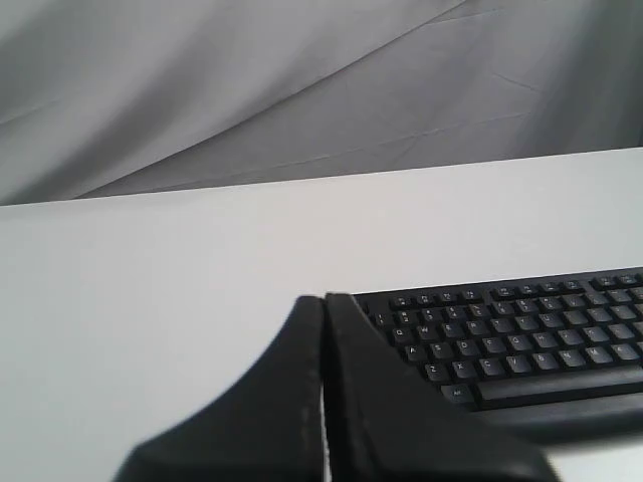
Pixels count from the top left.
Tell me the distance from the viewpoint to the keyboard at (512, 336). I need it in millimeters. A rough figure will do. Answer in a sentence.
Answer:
The camera sees the keyboard at (512, 336) at a depth of 349 mm.
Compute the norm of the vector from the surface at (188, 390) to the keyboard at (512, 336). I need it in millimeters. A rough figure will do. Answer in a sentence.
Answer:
The estimated distance from the keyboard at (512, 336) to the surface at (188, 390) is 234 mm.
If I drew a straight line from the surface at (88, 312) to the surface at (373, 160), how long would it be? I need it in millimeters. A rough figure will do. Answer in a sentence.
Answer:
The distance from the surface at (88, 312) to the surface at (373, 160) is 706 mm.
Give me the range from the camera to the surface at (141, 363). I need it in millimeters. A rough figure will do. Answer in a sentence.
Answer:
By my estimate, the surface at (141, 363) is 385 mm from the camera.
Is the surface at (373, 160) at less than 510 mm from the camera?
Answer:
No
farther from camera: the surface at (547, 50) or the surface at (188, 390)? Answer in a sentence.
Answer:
Of the surface at (547, 50) and the surface at (188, 390), the more distant from the viewpoint is the surface at (547, 50).
